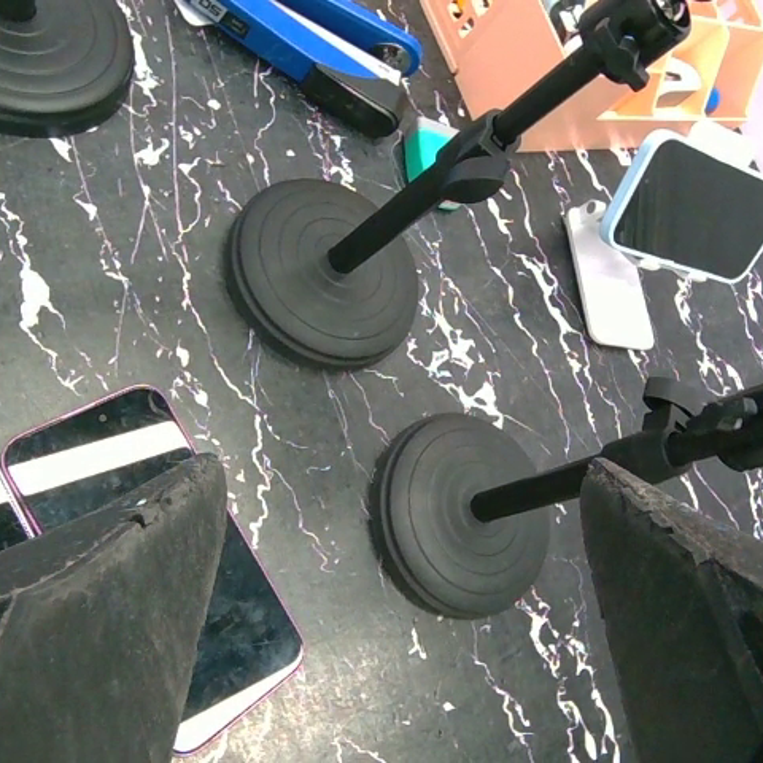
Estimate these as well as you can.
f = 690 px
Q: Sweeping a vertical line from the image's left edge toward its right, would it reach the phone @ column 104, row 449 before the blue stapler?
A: Yes.
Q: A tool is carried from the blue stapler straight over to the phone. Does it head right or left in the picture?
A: Left.
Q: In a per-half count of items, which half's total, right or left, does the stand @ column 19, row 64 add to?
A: Left.
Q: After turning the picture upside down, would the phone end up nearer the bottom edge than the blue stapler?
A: No.
